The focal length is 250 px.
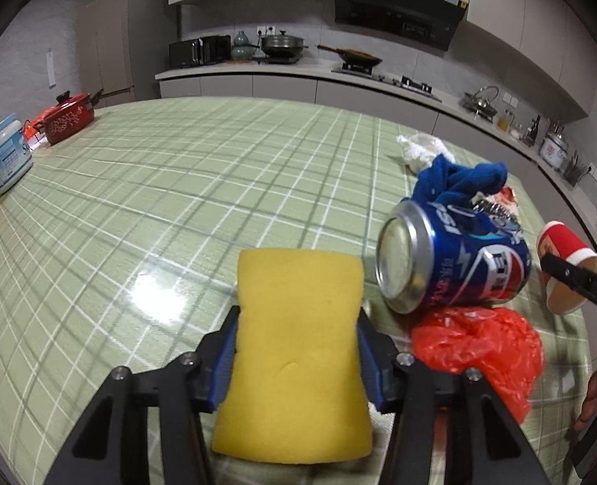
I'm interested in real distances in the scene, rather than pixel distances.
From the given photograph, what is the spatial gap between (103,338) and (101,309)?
0.074 feet

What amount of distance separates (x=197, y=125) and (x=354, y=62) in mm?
1520

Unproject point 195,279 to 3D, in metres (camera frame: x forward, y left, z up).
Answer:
(0.144, 0.066, -0.023)

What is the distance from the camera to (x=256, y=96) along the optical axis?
4.660 ft

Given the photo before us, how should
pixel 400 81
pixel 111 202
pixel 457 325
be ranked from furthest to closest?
1. pixel 400 81
2. pixel 111 202
3. pixel 457 325

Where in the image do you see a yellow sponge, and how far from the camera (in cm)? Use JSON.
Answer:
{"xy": [299, 354], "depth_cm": 9.2}

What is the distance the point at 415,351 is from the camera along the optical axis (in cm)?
10.1

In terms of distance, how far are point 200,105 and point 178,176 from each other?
0.911 feet

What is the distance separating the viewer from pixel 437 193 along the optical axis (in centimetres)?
15.3

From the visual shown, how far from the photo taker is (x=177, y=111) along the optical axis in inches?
15.02

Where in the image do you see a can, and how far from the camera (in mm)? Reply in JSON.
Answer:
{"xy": [454, 268], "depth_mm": 98}

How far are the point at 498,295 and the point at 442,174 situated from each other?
0.093m

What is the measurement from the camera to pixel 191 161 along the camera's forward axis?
243 mm

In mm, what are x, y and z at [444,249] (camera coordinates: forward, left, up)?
(98, -68, -3)

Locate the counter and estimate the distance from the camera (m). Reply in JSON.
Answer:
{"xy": [183, 186], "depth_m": 0.210}

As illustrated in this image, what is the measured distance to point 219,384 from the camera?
2.66 inches

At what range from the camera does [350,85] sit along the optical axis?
48.41 inches

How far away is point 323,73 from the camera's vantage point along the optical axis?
121.9 centimetres

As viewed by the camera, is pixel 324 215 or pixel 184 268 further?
pixel 324 215

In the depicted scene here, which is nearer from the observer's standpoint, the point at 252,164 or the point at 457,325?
the point at 457,325
